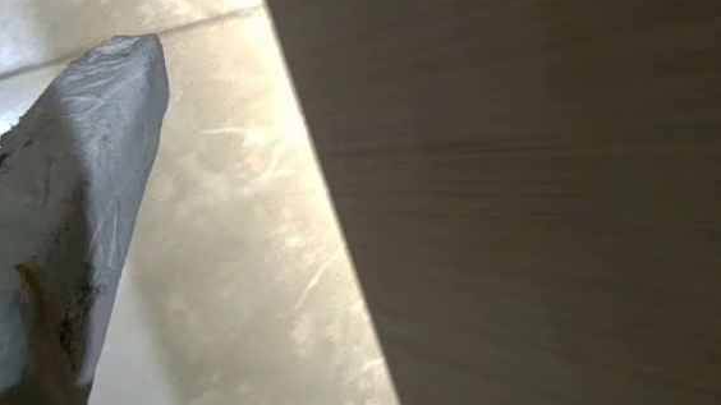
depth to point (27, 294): 81 mm
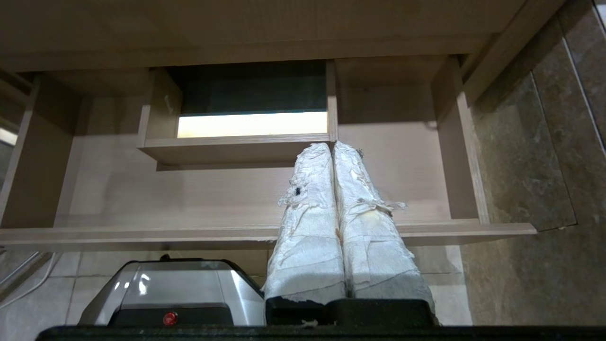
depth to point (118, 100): 794 mm
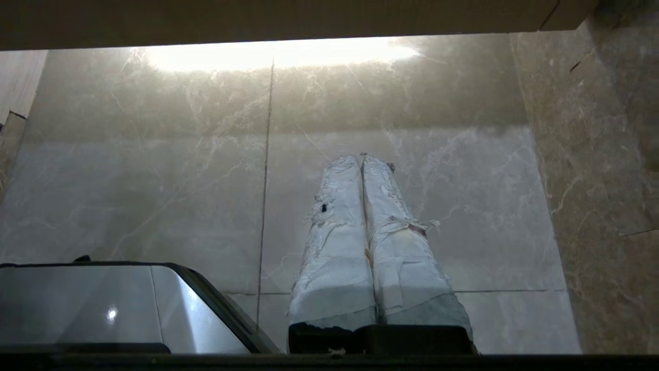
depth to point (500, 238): 632 mm
